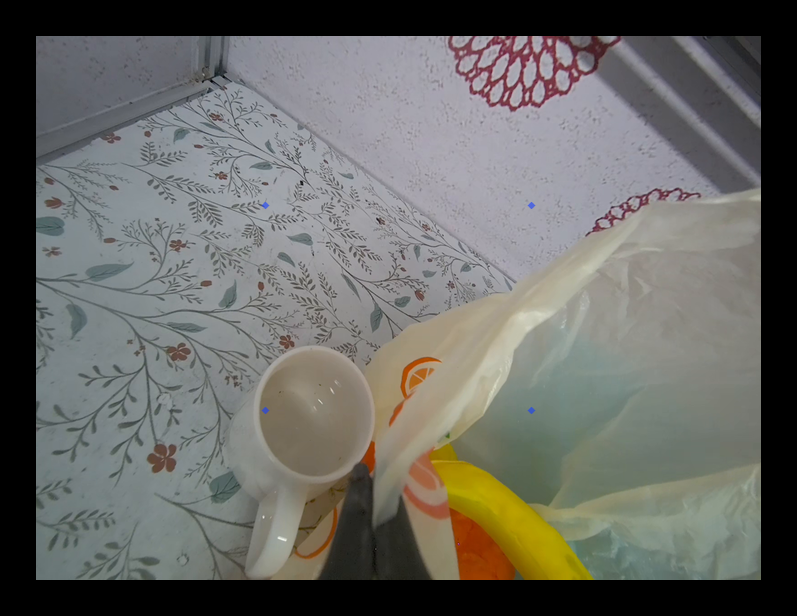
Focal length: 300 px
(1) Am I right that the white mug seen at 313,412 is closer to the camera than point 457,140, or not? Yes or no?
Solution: Yes.
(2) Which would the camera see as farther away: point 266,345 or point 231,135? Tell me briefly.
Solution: My answer is point 231,135.
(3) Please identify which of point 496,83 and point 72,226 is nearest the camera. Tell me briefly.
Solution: That would be point 72,226.
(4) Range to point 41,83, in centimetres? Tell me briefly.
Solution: I'd say 28.7 centimetres.
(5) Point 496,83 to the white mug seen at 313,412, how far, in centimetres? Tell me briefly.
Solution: That's roughly 46.5 centimetres.
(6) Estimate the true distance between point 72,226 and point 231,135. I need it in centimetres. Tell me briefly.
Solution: Best guess: 21.8 centimetres.
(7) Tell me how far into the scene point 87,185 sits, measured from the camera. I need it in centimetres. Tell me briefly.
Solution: 26.6 centimetres or so.
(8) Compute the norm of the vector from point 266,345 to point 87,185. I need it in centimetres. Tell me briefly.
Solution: Looks like 21.8 centimetres.
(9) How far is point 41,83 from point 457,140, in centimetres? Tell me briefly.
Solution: The distance is about 50.2 centimetres.
